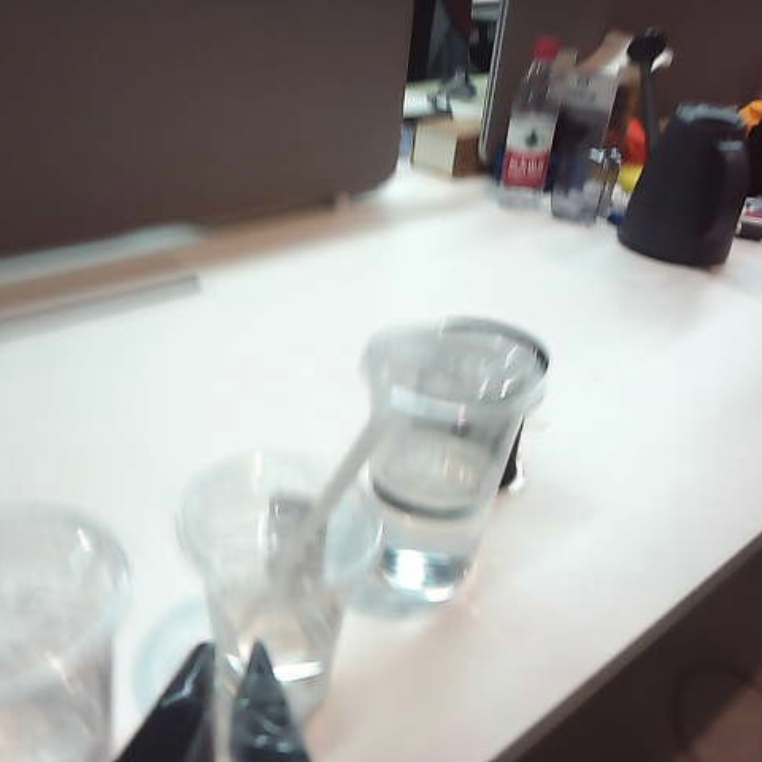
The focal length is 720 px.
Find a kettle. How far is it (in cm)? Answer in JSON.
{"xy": [686, 181], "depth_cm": 87.3}
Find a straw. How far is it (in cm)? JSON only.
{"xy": [337, 478], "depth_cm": 34.4}
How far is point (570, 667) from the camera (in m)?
0.397
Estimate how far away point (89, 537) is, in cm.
29.2
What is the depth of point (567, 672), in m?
0.394
